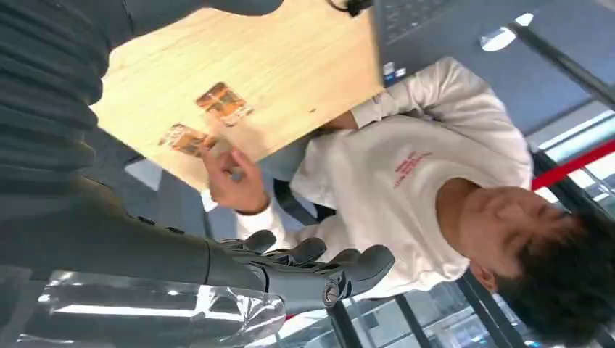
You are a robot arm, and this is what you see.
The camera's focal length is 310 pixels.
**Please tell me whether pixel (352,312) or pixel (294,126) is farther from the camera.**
Pixel (352,312) is the more distant one.

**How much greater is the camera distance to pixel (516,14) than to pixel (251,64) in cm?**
Just about 12.9 centimetres.

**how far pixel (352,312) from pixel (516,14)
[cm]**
I'd say 308.0 centimetres.

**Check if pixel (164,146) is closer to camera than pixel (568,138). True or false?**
true

